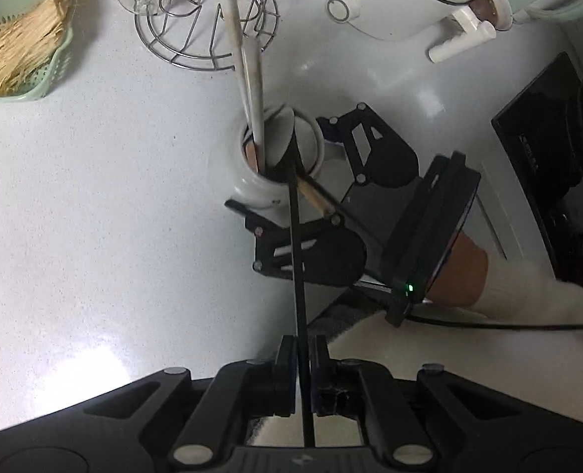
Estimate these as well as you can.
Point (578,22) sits 24.8 in from the camera.
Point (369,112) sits 12.5 in from the camera.
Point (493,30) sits 14.7 in from the camera.
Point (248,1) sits 15.9 in from the camera.
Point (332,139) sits 13.2 in from the camera.
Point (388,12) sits 15.5 in from the camera.
